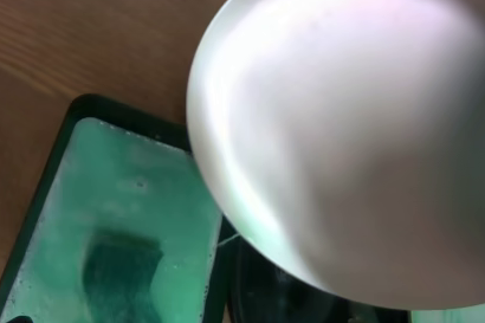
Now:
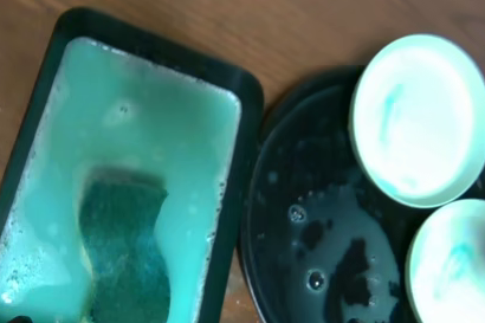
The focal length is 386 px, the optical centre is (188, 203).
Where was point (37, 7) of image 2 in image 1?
[52, 93]
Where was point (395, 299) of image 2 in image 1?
out of view
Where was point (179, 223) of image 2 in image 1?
[174, 281]
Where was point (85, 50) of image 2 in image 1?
[93, 128]
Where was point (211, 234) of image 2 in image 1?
[203, 293]
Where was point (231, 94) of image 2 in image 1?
hidden
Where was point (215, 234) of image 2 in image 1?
[208, 293]
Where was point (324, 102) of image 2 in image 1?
hidden
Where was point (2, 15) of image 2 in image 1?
[21, 100]
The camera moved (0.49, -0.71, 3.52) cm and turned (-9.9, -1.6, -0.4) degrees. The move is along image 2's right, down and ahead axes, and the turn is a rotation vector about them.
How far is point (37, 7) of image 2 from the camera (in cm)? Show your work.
Match in image 1: (52, 93)
Lens distortion: small
With the camera's turn undone = (52, 93) rotated by (9.9, 1.6, 0.4) degrees = (56, 17)
Shift in x = 56 − 37 = 19 px
Pixels from centre = 56 − 188 = -132 px
Depth = (focal length × move right − pixels from centre × move ahead) / shift = (386 × 0.49 − (-132) × 3.52) / 19 = (189.14 − (-464.64)) / 19 = 653.78 / 19 = 34.4 cm
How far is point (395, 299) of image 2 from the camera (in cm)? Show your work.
Match in image 1: out of view, so can't triangulate
Estimated depth ≈ 40.6 cm
